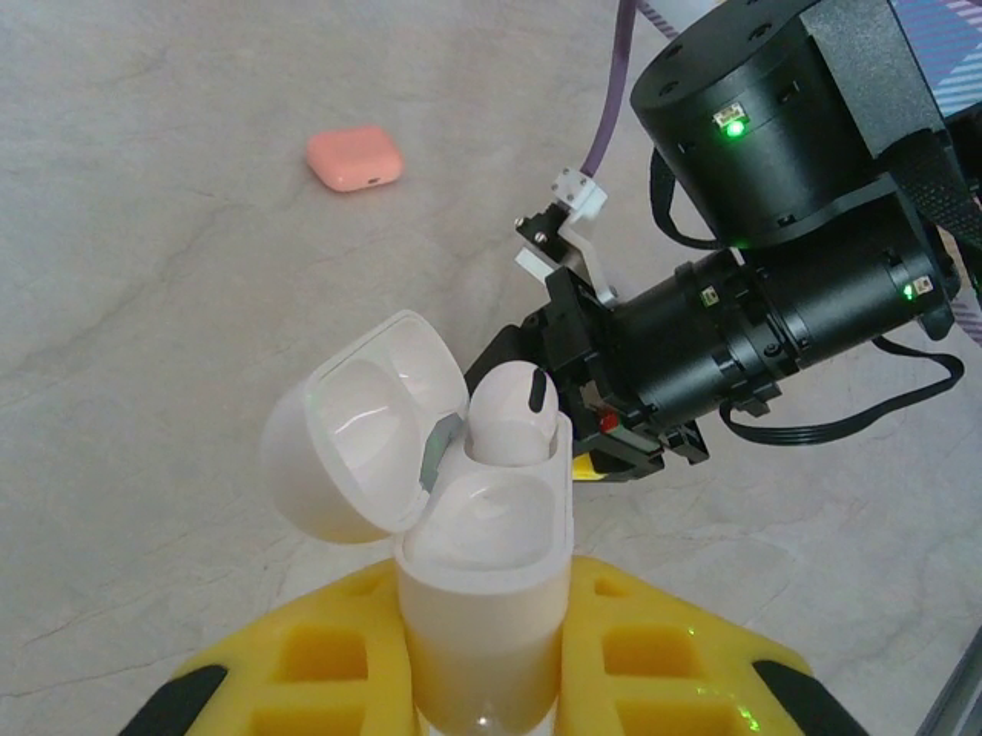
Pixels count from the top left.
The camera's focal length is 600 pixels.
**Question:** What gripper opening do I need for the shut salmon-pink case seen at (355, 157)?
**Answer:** Roughly 60 millimetres

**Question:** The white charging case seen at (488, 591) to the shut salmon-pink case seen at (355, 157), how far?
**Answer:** Roughly 366 millimetres

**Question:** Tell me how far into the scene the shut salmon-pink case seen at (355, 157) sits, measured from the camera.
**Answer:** Roughly 381 millimetres

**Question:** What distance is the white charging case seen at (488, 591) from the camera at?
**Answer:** Roughly 61 millimetres

